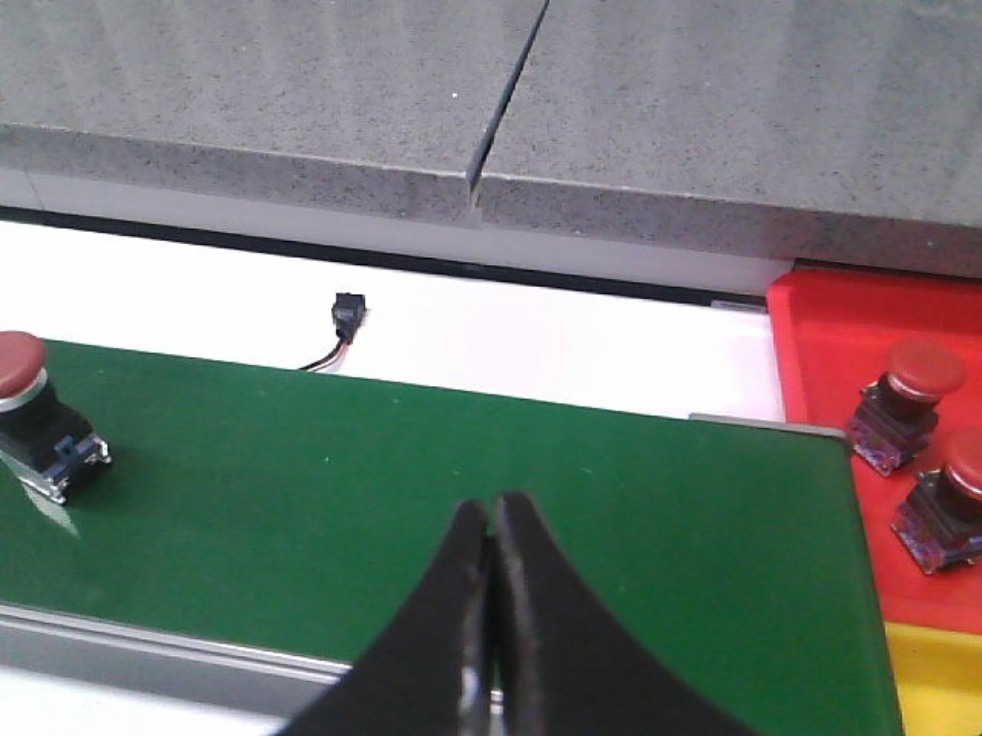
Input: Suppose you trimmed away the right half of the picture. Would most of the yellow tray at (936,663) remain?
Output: no
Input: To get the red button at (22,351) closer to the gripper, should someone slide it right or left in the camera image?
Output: right
